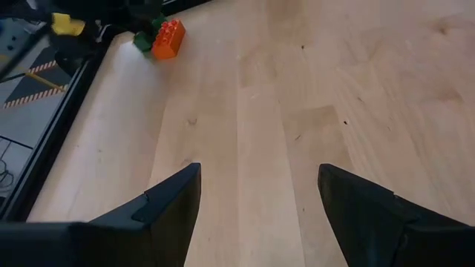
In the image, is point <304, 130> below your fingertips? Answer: no
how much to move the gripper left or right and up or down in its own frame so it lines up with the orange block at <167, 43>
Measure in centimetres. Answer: left: 11.5 cm and up: 6.3 cm
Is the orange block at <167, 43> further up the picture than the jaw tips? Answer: yes
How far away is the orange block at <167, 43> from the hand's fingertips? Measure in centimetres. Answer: 30.2 cm
